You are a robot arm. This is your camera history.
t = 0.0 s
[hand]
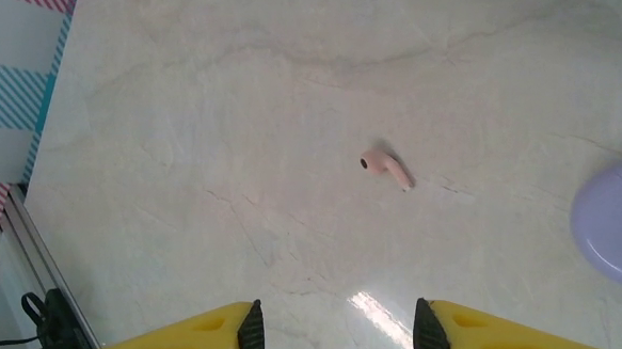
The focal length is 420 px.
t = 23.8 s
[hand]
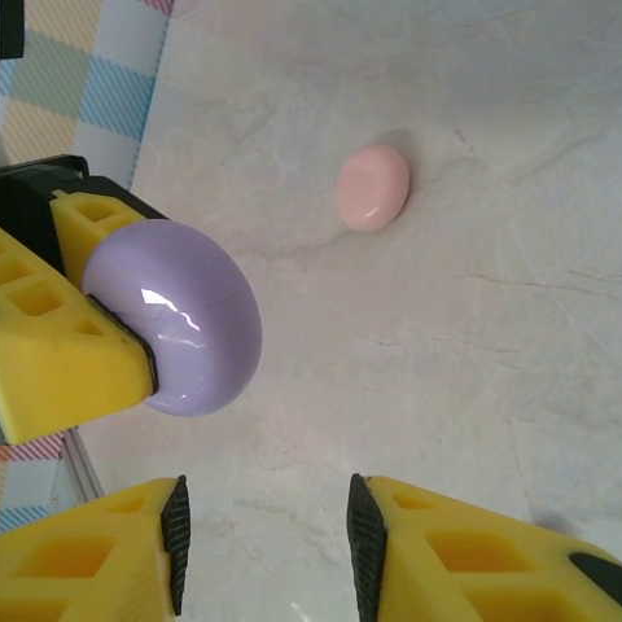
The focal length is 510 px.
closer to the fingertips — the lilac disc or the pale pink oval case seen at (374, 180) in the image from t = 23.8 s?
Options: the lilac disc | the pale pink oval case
the lilac disc
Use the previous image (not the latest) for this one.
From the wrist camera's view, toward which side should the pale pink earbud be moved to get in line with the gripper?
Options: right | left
left
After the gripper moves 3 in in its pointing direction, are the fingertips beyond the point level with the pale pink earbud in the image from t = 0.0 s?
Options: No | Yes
No
